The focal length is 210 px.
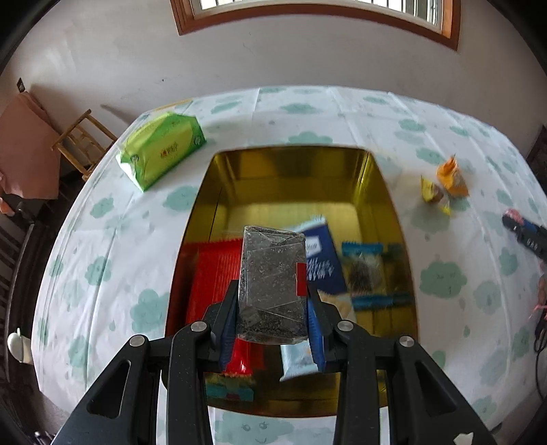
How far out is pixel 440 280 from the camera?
0.16m

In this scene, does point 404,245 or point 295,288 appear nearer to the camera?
point 295,288

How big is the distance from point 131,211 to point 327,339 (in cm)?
30.1

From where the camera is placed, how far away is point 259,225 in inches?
8.66

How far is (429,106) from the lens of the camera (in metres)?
0.37

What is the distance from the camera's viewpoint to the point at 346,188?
23.4cm

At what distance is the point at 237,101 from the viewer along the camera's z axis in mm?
401

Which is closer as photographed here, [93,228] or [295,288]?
[295,288]

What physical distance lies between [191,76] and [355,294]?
4.219ft

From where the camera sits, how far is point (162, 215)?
244 millimetres

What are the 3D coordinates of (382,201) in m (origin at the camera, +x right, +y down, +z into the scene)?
(0.104, -0.030, 0.180)

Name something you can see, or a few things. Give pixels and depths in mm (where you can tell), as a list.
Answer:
- dark blue packet (323, 260): 150 mm
- open gold tin (379, 192): 182 mm
- red packet (212, 270): 161 mm
- green tissue pack (161, 151): 260 mm
- wooden chair (80, 144)
- blue-edged clear packet (368, 270)

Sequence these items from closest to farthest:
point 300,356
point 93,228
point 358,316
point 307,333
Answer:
point 307,333, point 300,356, point 358,316, point 93,228

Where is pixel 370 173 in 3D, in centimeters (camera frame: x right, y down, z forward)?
(10.5, -6.4, 20.4)

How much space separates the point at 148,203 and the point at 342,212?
0.25 m

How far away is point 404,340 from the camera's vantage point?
2.48 inches

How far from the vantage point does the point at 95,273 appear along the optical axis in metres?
0.21

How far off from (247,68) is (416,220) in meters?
1.11
